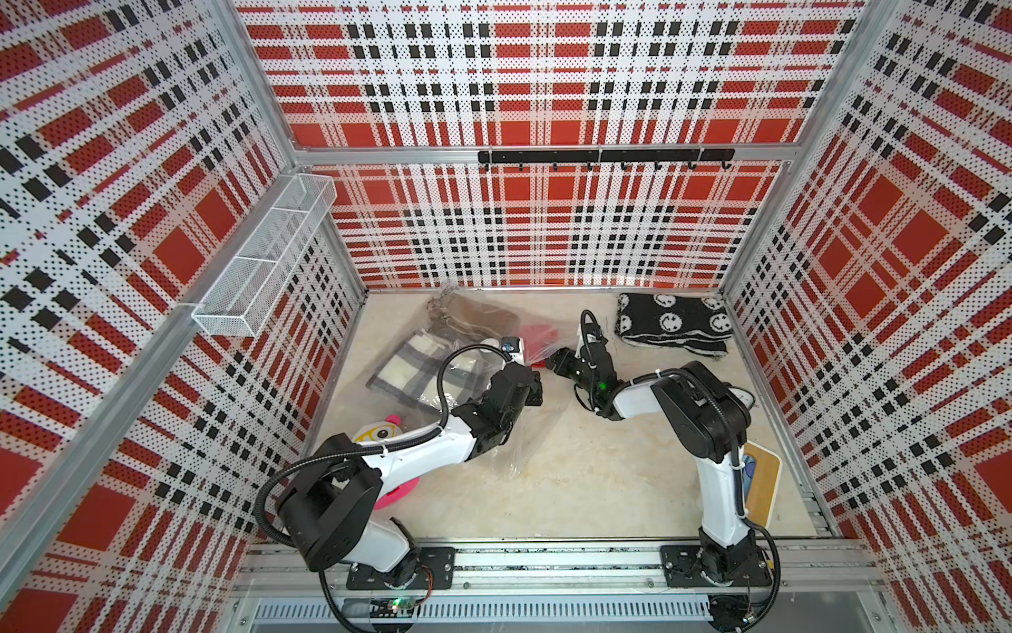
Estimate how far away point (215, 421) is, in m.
0.700
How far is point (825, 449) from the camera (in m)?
0.876
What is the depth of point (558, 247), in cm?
116.8
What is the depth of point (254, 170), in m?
0.807
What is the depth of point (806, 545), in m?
0.785
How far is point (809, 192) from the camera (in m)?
0.915
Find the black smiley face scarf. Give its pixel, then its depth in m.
(702, 324), 1.077 m
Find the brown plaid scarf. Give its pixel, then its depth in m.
(450, 312), 1.098 m
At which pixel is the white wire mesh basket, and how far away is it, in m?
(235, 305), 0.692 m
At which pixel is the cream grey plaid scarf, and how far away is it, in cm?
(414, 371), 96.9 cm
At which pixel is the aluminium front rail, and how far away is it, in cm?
(800, 566), 76.2 cm
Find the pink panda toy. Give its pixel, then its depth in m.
(391, 424), 0.885 m
